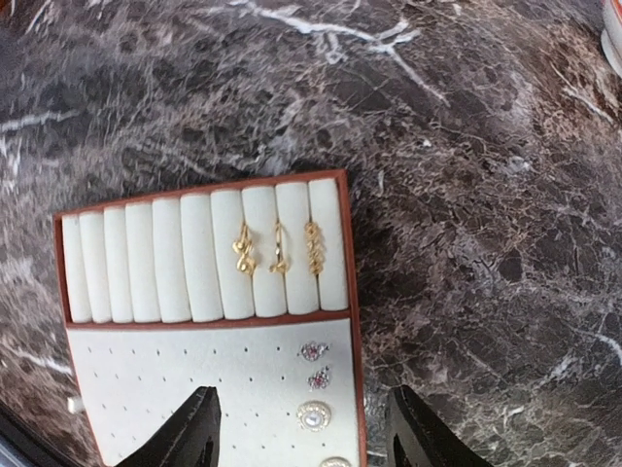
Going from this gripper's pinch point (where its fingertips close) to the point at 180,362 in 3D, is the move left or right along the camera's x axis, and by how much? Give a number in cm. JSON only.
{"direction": "left", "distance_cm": 5.7}

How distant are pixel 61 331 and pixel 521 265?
0.277 metres

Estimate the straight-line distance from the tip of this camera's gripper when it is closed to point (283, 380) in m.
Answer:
0.045

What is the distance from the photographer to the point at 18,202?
175mm

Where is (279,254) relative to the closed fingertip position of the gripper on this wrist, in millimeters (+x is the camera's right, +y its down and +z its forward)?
(-10, -44, 44)

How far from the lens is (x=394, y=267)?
6.17 inches

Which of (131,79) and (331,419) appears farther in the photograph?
(131,79)

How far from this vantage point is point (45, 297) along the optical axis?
17.1 centimetres

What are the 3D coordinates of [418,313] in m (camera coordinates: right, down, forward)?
(0.058, 0.039, 0.155)

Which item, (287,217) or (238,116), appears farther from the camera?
(238,116)

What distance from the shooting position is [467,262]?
15.4 cm

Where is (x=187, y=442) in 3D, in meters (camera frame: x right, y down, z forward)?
(-0.029, 0.053, 0.070)

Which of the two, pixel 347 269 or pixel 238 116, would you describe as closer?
pixel 347 269

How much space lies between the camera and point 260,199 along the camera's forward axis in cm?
13.9

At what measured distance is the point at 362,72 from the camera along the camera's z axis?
0.159 metres

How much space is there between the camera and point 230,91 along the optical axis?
16.4cm

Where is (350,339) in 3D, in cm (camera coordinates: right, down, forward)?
(2.0, 4.4, 13.5)

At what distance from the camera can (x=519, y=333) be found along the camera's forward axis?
0.151 m

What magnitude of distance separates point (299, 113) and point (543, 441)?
0.250m

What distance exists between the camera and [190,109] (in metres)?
0.166

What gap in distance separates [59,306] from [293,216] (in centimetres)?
16.3

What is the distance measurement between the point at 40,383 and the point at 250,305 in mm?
186

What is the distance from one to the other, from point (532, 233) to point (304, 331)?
5.16 inches

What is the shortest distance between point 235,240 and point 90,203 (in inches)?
4.07

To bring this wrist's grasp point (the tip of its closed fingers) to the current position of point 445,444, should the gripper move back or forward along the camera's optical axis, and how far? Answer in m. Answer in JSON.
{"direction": "back", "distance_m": 0.033}
